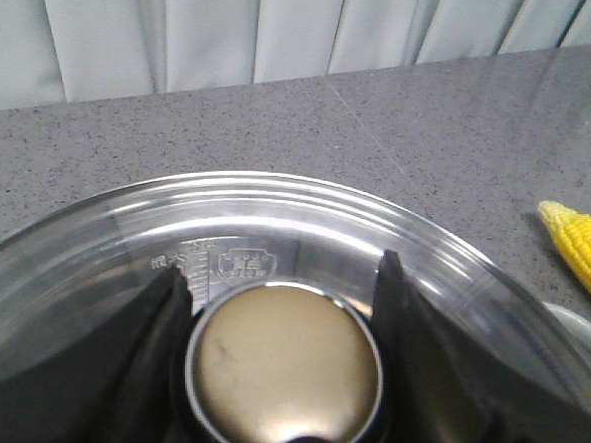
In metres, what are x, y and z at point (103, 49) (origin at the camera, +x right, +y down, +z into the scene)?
(-0.174, -0.155, 0.441)

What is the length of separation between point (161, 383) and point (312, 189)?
13.3 centimetres

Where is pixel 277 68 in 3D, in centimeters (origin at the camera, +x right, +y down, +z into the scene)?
(-1.9, -16.9, 54.0)

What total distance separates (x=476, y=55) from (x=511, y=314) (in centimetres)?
55.5

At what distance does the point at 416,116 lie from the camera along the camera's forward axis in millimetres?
534

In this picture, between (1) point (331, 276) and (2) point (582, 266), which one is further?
(2) point (582, 266)

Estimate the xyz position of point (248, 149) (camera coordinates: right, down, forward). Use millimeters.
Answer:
(-43, -67, 455)

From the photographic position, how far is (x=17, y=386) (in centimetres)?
7.0

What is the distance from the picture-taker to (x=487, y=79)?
0.615m

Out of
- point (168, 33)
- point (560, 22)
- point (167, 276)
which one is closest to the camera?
point (167, 276)

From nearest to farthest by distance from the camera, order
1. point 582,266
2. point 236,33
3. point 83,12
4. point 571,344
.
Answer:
point 571,344 < point 582,266 < point 83,12 < point 236,33

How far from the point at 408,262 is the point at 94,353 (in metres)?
0.153

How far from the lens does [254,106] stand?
50.5 cm

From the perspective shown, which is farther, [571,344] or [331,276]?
[331,276]

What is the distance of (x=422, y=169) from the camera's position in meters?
0.469

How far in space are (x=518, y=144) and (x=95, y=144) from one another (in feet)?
1.375

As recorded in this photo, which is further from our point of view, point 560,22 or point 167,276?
point 560,22

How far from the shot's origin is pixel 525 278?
38.8 centimetres

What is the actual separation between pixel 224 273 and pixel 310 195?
0.050 m

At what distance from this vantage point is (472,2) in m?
0.583

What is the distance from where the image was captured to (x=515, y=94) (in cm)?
59.6

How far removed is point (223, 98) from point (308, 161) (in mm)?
124

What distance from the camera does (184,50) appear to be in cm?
47.9
